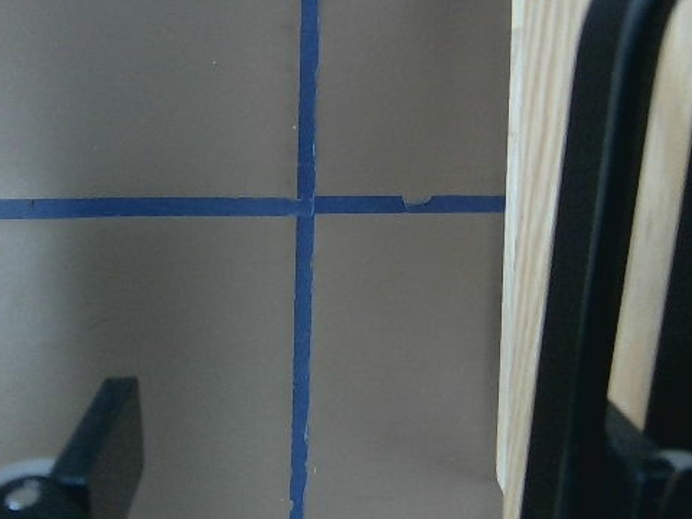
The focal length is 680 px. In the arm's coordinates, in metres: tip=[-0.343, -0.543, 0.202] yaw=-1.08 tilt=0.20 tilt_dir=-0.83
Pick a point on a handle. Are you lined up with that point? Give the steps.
Handle: at (599, 248)
Going straight down, the gripper lands at: (250, 246)
Error right in the picture ≈ 0.028 m
Error up in the picture ≈ 0.043 m
Picture right, in the arm's axes = (cos(yaw), sin(yaw)) = (cos(-1.08), sin(-1.08)) = (0.471, -0.882)
Picture up, in the arm's axes = (-sin(yaw), cos(yaw)) = (0.882, 0.471)
Move = error right · picture right + error up · picture up = 0.028 · (0.471, -0.882) + 0.043 · (0.882, 0.471) = (0.051, -0.004) m
Target = tip + move = (-0.343, -0.543) + (0.051, -0.004) = (-0.292, -0.547) m
Distance to move = √(0.051² + (-0.004)²) = 0.051 m
Lined up (within 0.02 m)? 0.051 ≥ 0.02, so no
